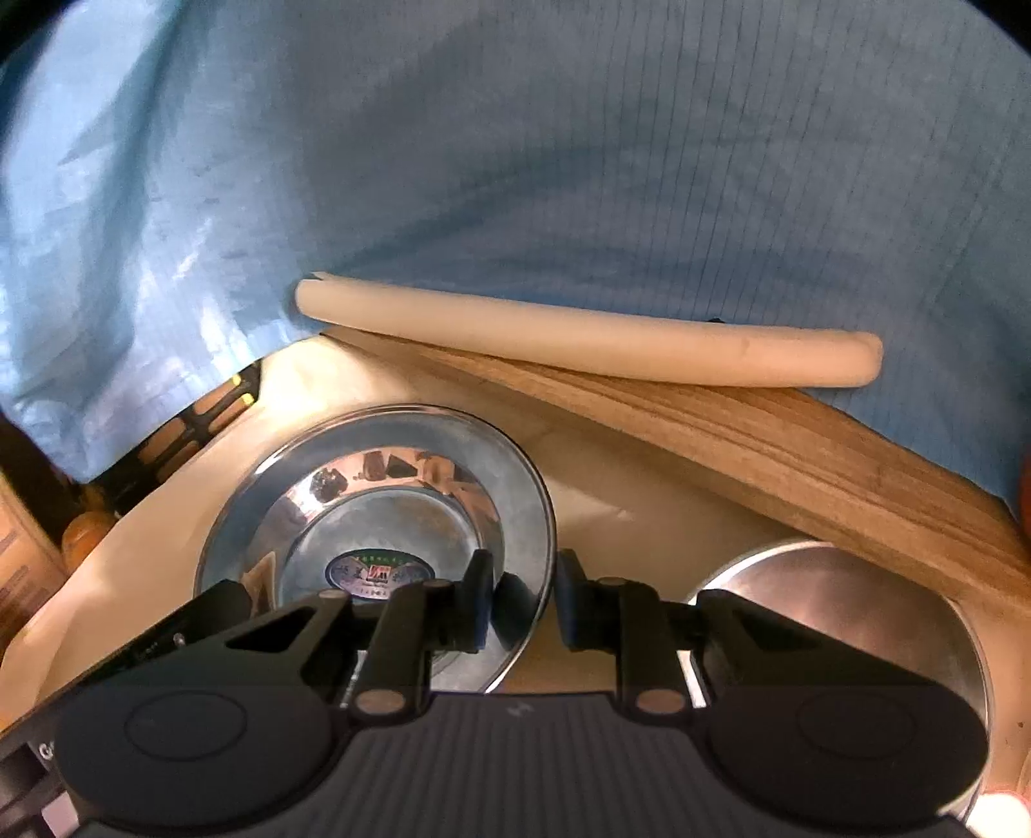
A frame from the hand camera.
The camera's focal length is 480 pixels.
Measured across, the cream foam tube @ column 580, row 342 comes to 20 mm.
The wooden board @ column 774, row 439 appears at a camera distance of 131 mm.
